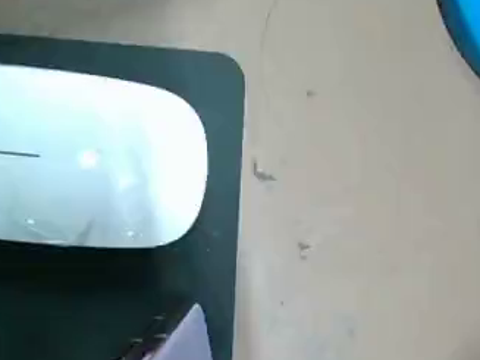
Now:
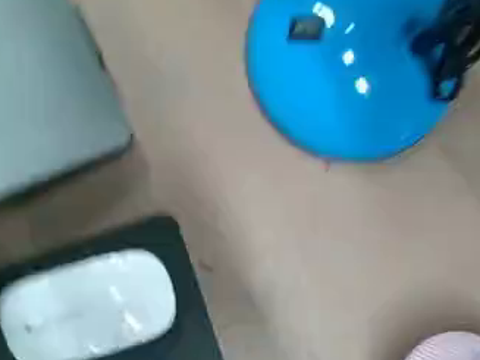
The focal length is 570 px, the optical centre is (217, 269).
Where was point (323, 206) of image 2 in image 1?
[460, 153]
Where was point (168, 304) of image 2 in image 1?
[188, 204]
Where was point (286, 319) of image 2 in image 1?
[344, 298]
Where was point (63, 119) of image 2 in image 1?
out of view
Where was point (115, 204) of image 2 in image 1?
[156, 7]
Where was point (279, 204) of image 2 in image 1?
[402, 123]
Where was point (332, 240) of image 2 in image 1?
[452, 207]
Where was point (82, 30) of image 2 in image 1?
out of view
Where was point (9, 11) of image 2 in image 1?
out of view
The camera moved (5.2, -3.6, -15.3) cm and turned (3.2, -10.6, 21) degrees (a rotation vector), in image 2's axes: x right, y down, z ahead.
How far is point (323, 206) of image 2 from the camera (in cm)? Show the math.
Match in image 1: (460, 153)
Lens distortion: small
Corrected for the turn = (460, 153) rotated by (-3.2, 10.6, -21) degrees = (530, 70)
Shift in x = 530 - 323 = 207 px
Pixels from centre = 530 - 217 = 313 px
Depth = (focal length · move right - pixels from centre · move ahead) / shift = (570 · 5.2 - 313 · (-15.3)) / 207 = (2964 - (-4788.9)) / 207 = 7752.9 / 207 = 37.5 cm
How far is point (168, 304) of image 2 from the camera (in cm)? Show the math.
Match in image 1: (188, 204)
Lens distortion: small
Corrected for the turn = (188, 204) rotated by (-3.2, 10.6, -21) degrees = (276, 231)
Shift in x = 276 - 168 = 108 px
Pixels from centre = 276 - 217 = 59 px
Depth = (focal length · move right - pixels from centre · move ahead) / shift = (570 · 5.2 - 59 · (-15.3)) / 108 = (2964 - (-902.7)) / 108 = 3866.7 / 108 = 35.8 cm
